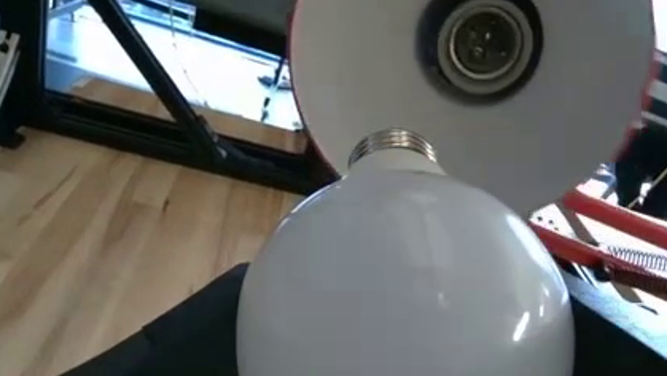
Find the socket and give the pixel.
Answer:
(483, 39)

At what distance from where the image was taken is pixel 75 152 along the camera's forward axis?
0.61m

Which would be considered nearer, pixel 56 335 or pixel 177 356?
pixel 177 356

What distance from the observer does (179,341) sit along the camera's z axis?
71 mm

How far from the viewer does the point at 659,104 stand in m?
2.15

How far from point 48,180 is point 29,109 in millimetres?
119

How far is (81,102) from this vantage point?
672 mm

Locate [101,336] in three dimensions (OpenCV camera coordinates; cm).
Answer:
(-18.1, 11.6, 40.2)

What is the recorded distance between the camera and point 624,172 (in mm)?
2468

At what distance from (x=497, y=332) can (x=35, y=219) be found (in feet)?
1.71

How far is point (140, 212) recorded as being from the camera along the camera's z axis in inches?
21.66

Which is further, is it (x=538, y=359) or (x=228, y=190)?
(x=228, y=190)

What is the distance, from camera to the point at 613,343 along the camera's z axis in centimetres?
7.2

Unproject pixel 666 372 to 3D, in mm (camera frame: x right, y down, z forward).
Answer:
(41, 22, 61)

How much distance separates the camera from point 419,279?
0.231 ft

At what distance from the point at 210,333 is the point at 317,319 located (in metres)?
0.02

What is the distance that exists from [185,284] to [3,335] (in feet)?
0.48

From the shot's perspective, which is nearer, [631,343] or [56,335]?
[631,343]
